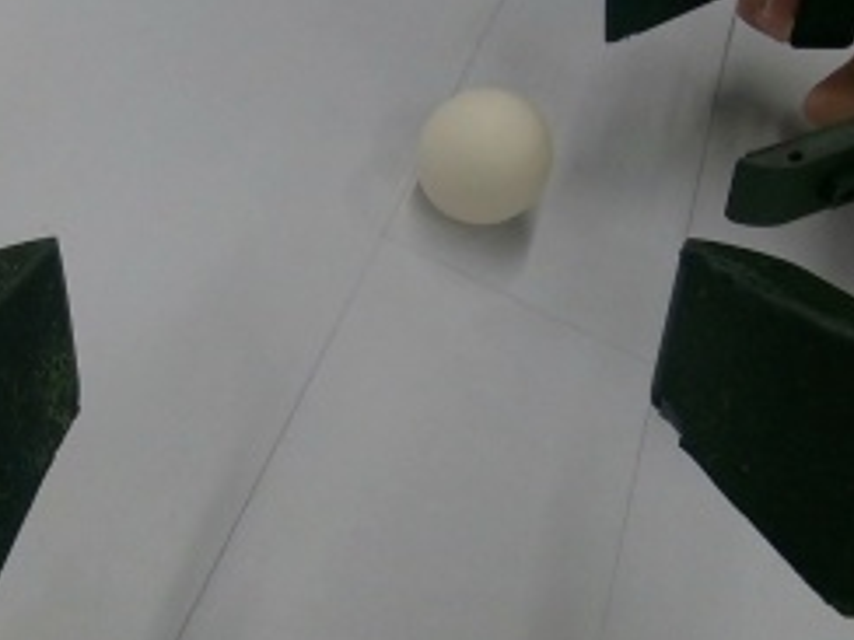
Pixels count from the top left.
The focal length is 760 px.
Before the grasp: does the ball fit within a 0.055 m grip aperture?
Yes
